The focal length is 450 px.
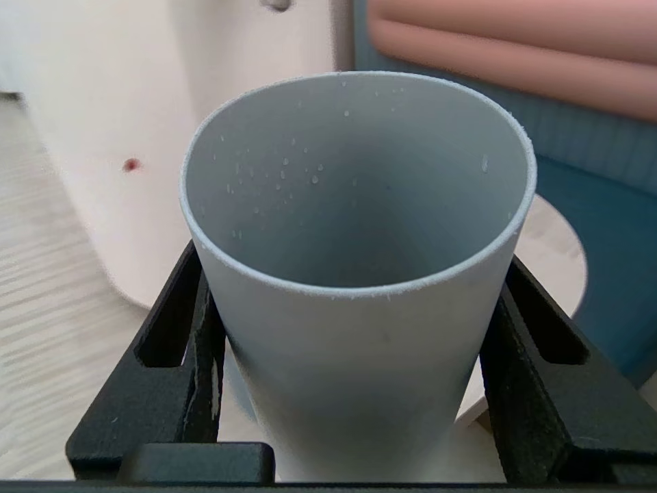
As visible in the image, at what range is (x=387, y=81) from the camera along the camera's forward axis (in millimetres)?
112

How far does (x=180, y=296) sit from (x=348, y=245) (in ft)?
0.206

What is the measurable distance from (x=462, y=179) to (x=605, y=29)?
97.5 centimetres

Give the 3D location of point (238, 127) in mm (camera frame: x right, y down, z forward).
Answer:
(-22, -29, 107)

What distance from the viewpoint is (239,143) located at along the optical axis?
0.357 feet

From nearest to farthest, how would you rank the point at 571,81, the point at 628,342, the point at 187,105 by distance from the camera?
the point at 187,105
the point at 628,342
the point at 571,81

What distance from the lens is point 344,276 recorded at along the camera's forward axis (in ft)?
0.500

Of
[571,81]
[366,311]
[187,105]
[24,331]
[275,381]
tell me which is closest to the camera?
[366,311]

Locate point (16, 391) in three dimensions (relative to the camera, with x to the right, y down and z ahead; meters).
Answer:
(-0.211, 0.098, 0.286)

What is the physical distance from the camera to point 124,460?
6.2cm

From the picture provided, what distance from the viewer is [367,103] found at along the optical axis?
11.7 cm

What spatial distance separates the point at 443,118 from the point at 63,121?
223mm

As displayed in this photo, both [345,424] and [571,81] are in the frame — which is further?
[571,81]

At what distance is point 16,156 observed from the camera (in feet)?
1.950

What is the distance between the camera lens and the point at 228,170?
107 millimetres

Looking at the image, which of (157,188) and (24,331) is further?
(24,331)

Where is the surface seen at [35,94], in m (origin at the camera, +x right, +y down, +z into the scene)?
(-0.163, -0.084, 0.238)

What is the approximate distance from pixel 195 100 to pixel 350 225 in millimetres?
141

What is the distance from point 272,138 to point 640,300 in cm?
82.3

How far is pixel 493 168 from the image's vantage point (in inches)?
3.81

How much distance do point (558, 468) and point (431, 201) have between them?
0.232ft

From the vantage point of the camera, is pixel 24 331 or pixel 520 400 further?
pixel 24 331

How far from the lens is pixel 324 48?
28.8 cm
